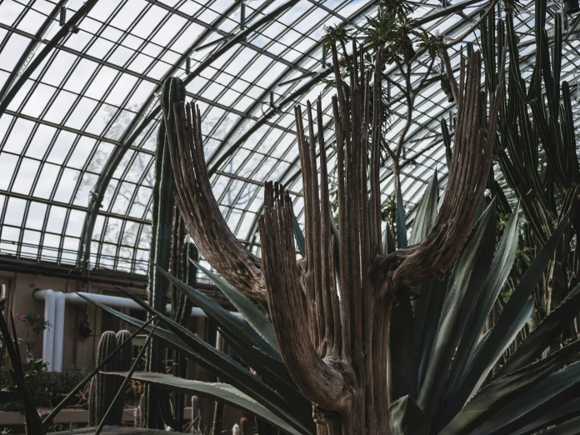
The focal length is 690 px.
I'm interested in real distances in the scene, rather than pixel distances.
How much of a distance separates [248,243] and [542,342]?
19.1 meters

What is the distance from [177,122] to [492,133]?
38.0 inches

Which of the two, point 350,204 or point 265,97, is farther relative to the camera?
point 265,97

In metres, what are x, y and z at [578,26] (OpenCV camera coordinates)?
(6.95, -4.60, 16.63)

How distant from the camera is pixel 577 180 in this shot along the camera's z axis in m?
3.96

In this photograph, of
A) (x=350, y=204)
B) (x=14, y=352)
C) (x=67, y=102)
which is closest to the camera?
(x=14, y=352)

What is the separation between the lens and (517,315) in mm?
2215

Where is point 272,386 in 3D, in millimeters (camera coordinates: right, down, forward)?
(-49, 487, 1976)

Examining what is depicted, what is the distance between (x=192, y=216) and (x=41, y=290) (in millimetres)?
14280

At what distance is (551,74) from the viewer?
169 inches

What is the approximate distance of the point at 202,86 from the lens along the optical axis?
16.5 metres

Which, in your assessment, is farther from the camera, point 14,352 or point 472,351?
point 472,351

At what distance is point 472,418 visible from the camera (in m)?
1.83

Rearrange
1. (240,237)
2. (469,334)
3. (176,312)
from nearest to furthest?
1. (469,334)
2. (176,312)
3. (240,237)

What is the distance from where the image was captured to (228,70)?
16.5 metres

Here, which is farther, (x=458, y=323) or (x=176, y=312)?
(x=176, y=312)

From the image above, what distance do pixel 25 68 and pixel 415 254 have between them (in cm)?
1392

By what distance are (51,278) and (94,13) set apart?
6132mm

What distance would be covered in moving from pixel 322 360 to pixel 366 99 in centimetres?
90

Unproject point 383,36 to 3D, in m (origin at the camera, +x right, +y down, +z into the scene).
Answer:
(0.66, -1.28, 4.86)

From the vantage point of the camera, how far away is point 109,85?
1549cm

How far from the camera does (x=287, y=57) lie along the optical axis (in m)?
16.8

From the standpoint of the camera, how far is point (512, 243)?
2.46m
